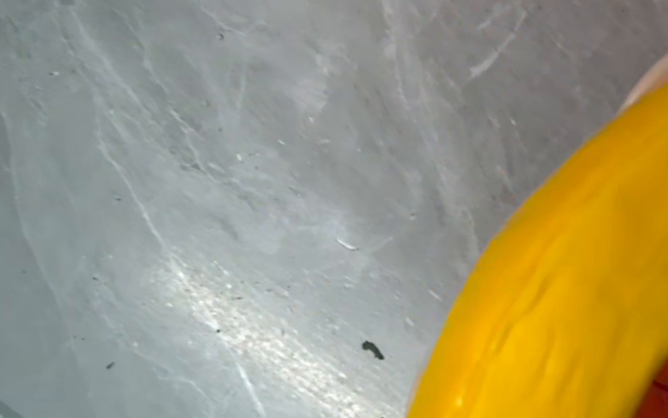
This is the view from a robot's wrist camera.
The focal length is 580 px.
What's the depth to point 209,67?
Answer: roughly 23.1 cm
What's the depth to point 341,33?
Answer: roughly 21.7 cm
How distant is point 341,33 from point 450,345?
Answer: roughly 16.6 cm
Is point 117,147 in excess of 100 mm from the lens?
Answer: yes
